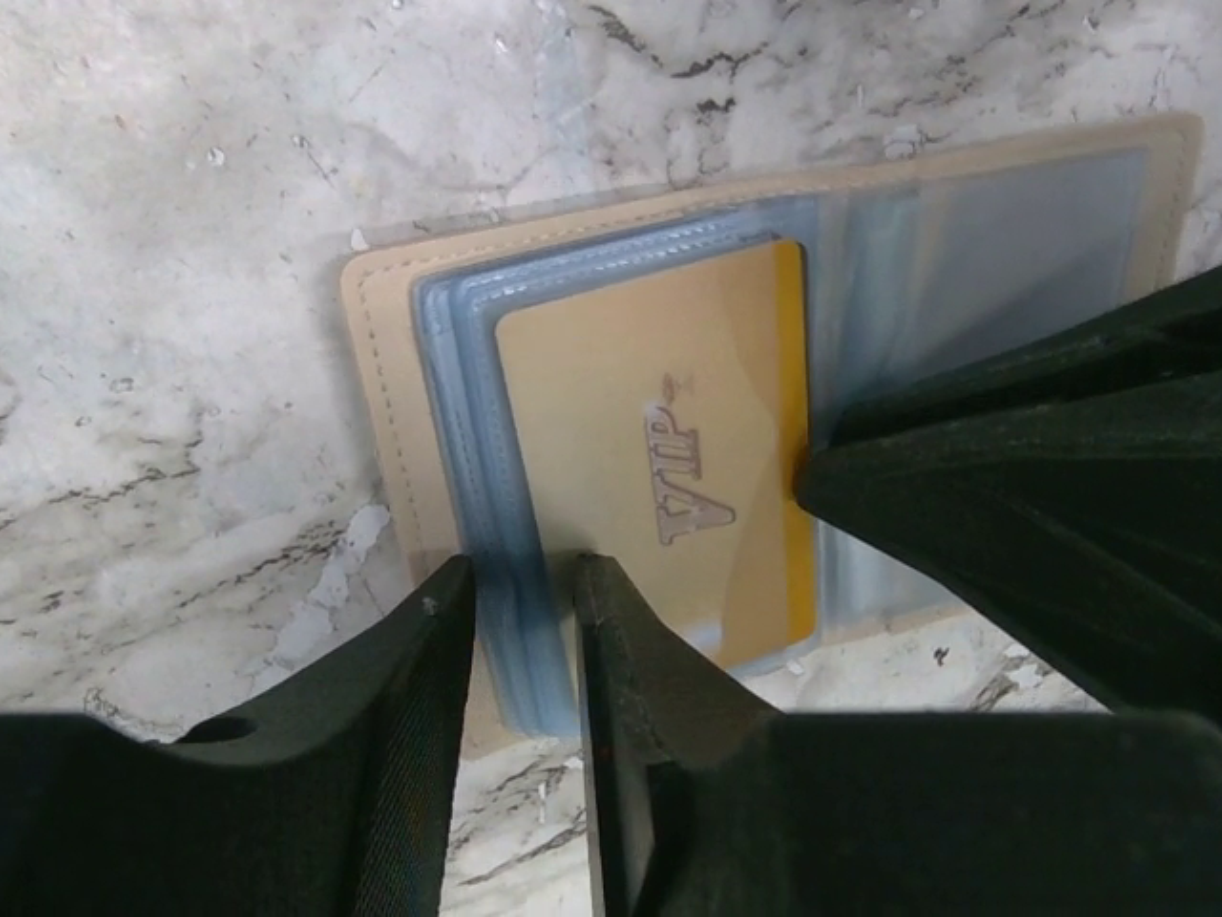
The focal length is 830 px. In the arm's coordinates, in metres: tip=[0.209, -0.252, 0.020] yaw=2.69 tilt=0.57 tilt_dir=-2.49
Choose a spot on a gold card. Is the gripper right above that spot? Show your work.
Gold card: pixel (650, 363)
Where the gripper would land: (517, 557)
Gap right in the image ≈ 0.024 m
Gap up in the image ≈ 0.035 m
Image right, in the arm's axes = (cos(yaw), sin(yaw)) = (cos(2.69), sin(2.69)) = (-0.900, 0.436)
Image up, in the arm's axes = (-sin(yaw), cos(yaw)) = (-0.436, -0.900)
Move = gap right * image right + gap up * image up = 0.024 * (-0.900, 0.436) + 0.035 * (-0.436, -0.900) = (-0.037, -0.021) m
Goal = tip + move = (0.209, -0.252) + (-0.037, -0.021) = (0.172, -0.273) m
Length of the move = sqrt((-0.037)^2 + (-0.021)^2) = 0.043 m
Lined up (within 0.02 m)? 0.043 >= 0.02, so no
